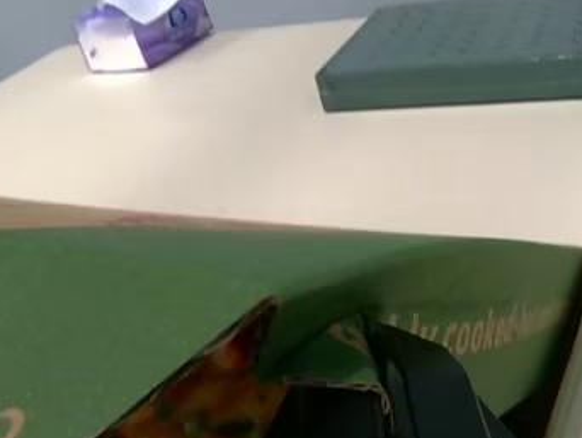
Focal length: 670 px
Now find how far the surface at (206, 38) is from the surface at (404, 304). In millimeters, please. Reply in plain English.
734 mm or so.
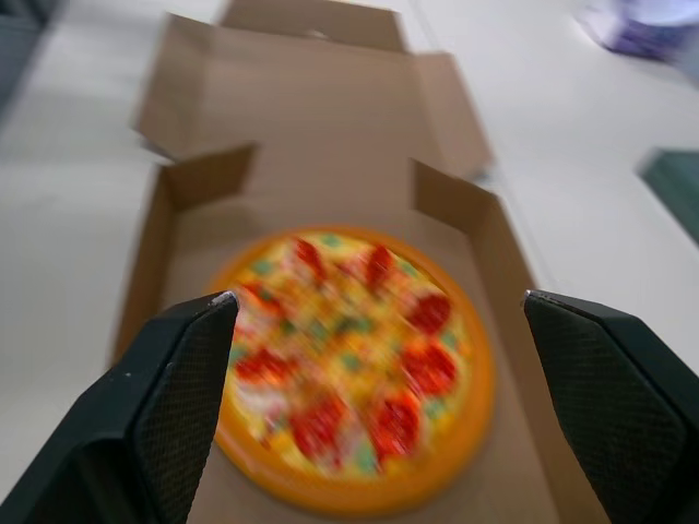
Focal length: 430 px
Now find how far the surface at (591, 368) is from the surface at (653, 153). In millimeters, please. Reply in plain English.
454 mm or so.
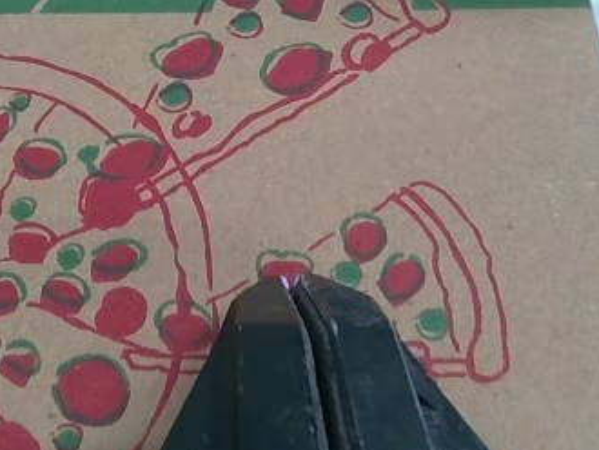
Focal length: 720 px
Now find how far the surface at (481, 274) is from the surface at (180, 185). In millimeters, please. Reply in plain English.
48 mm or so.
